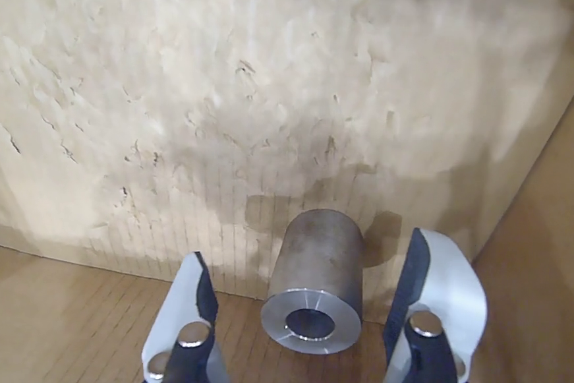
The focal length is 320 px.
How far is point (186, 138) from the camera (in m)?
0.135
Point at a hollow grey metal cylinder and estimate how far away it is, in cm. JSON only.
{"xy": [316, 284], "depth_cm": 11.8}
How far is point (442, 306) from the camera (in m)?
0.090
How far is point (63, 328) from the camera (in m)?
0.163
